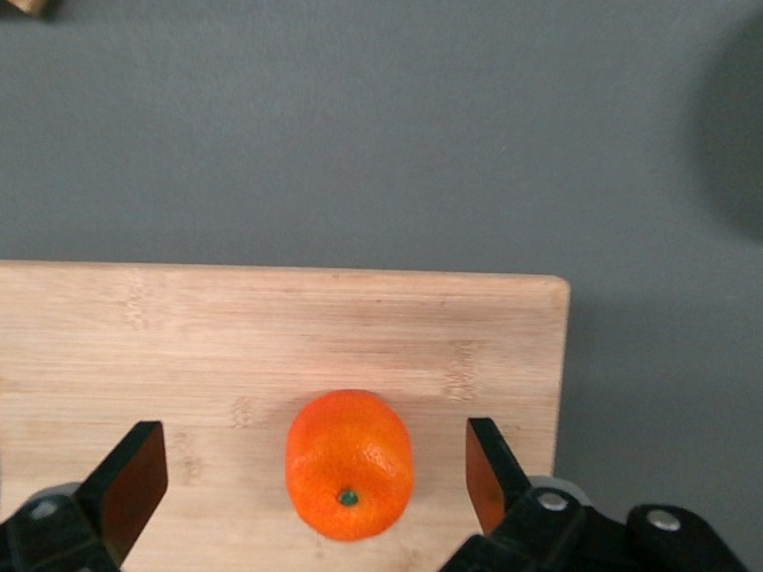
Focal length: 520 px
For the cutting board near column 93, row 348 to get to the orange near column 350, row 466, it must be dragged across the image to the right.
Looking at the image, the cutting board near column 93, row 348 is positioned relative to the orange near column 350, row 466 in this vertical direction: up.
